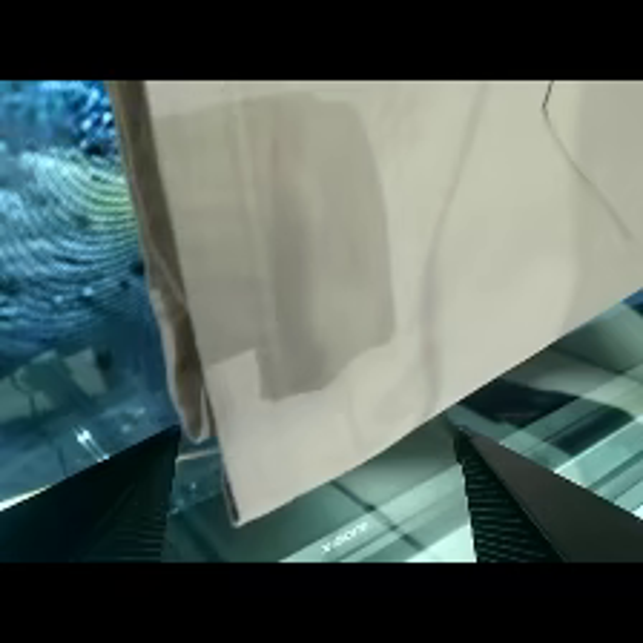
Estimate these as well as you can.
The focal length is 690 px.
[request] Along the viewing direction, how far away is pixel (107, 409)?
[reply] 6.7 inches
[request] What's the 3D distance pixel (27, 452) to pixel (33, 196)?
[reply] 2.3 inches
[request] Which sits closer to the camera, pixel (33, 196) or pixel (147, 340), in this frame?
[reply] Pixel (33, 196)
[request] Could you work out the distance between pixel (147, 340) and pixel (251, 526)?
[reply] 2.8 inches
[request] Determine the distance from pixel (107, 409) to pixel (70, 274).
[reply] 1.4 inches
